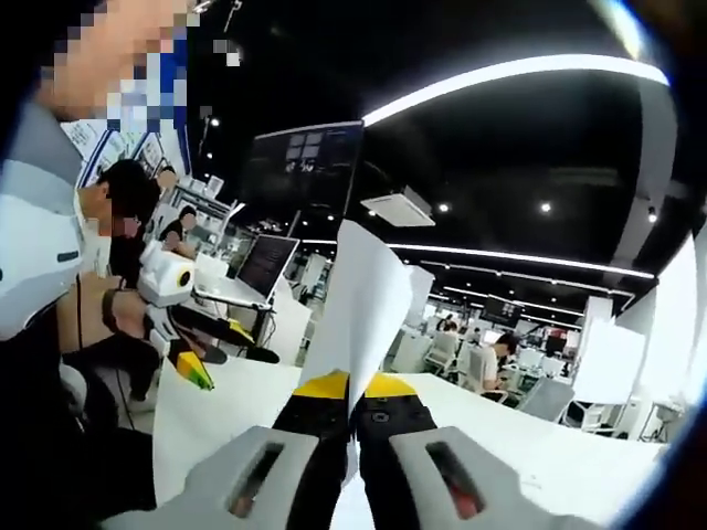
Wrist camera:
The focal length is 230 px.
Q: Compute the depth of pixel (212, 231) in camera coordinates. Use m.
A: Approximately 4.022 m
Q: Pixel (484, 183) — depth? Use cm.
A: Approximately 257.6 cm
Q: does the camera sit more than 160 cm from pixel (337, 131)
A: No
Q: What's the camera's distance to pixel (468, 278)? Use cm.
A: Approximately 573.0 cm
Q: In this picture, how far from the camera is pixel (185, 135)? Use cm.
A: Approximately 275.8 cm
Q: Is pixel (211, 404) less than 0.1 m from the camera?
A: No
